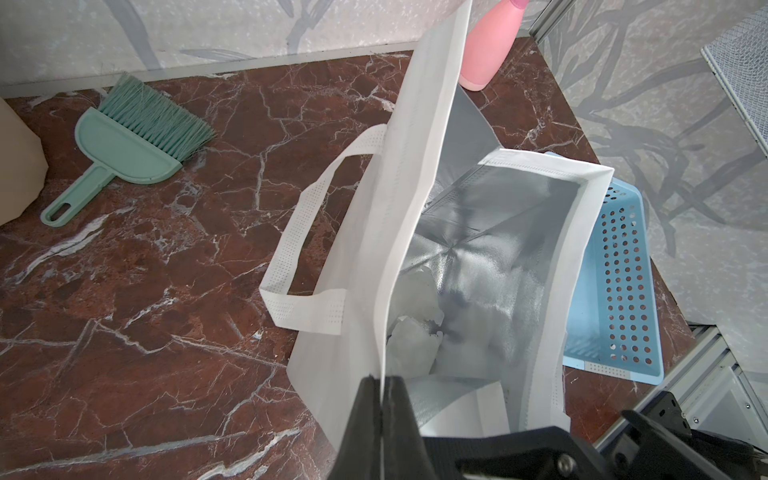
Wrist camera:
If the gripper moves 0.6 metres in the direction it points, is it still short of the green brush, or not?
no
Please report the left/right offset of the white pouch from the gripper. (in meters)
0.013 metres to the right
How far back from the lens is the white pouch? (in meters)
0.108 metres
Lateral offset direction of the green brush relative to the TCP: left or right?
left
